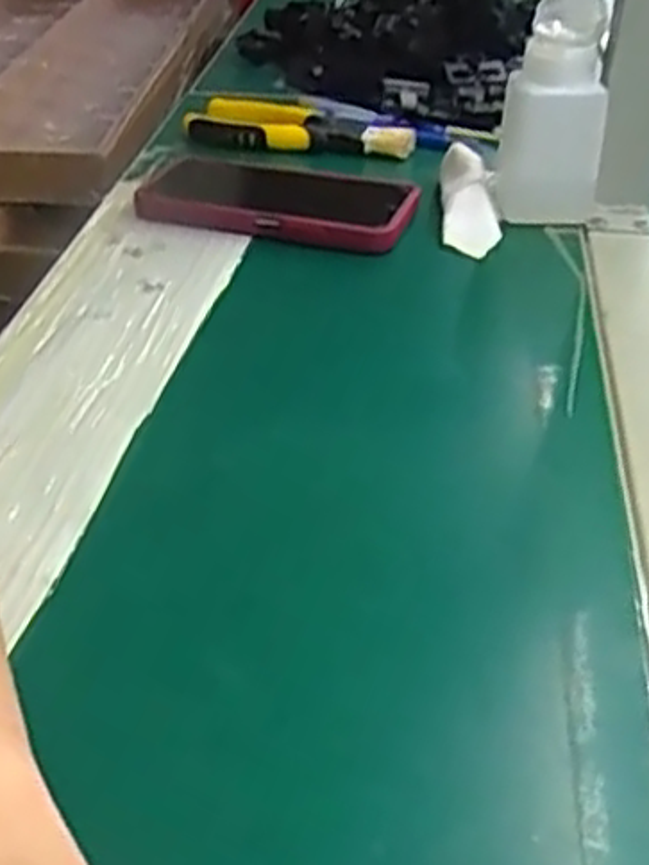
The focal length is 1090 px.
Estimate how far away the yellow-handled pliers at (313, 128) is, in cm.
78.5
